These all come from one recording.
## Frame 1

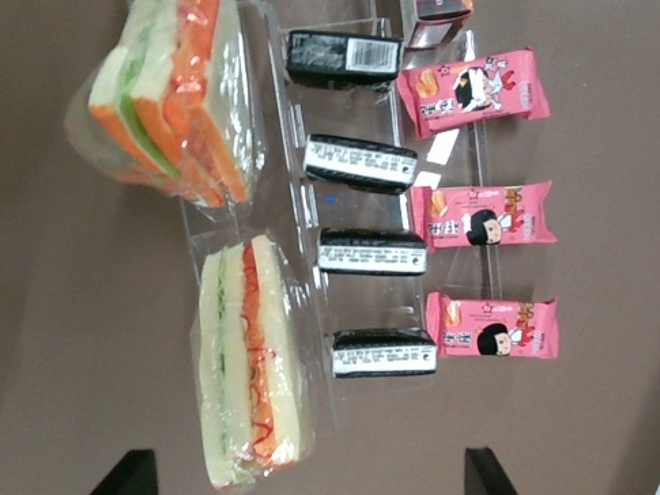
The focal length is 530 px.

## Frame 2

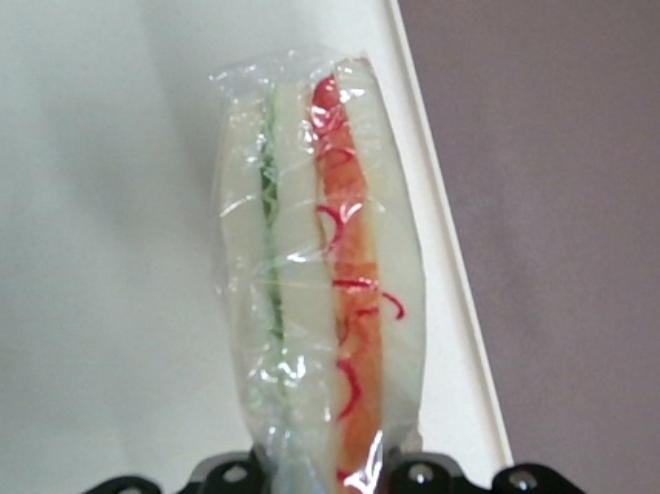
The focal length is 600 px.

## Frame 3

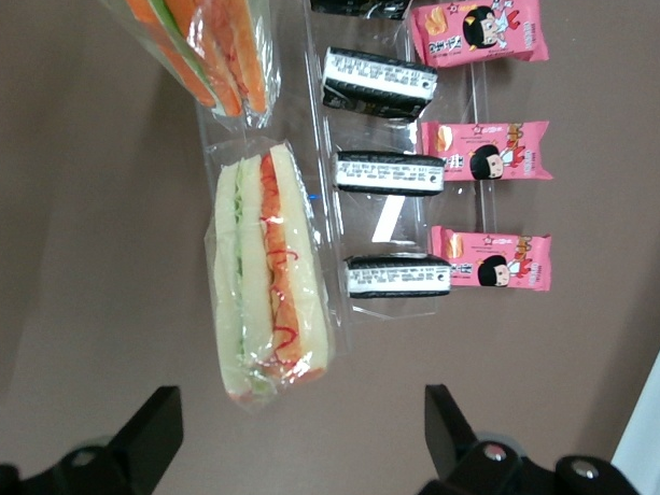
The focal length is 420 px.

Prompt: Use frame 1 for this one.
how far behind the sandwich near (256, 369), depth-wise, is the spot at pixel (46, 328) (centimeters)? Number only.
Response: 21.8

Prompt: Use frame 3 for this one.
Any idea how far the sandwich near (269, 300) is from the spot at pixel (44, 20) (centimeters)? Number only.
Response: 38.2

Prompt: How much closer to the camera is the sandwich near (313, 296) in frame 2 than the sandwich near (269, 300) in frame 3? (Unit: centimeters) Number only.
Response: 5.9

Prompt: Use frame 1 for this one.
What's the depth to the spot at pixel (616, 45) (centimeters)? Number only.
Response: 48.0

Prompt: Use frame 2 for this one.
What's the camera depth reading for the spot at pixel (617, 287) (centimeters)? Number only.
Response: 27.4

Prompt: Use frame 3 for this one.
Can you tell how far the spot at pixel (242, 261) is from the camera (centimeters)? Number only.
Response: 21.1

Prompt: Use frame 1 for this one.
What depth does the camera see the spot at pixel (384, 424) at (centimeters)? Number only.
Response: 51.3

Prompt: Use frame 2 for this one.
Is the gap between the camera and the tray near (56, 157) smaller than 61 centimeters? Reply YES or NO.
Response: YES

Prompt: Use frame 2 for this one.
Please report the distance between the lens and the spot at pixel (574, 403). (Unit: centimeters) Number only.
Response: 28.1

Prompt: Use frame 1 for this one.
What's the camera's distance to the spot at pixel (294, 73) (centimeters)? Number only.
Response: 34.7

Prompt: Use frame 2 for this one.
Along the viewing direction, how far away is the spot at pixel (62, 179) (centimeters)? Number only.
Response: 27.8

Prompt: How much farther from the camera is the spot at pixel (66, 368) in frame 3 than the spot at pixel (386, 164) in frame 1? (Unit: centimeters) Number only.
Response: 8.3

